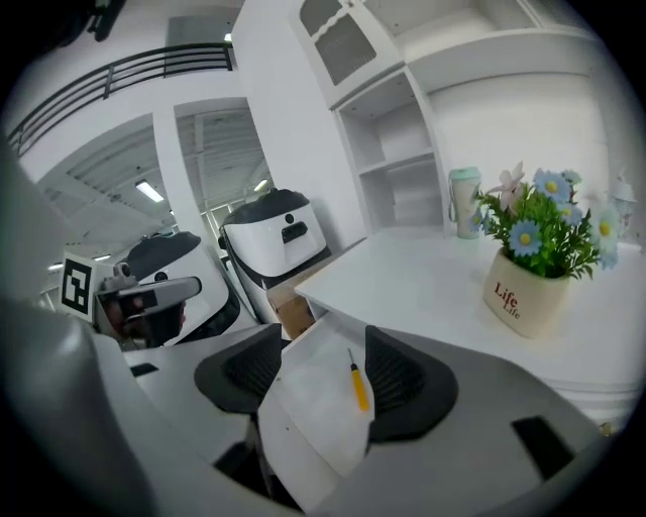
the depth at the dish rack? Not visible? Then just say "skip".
skip
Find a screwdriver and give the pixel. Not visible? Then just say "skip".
358,384
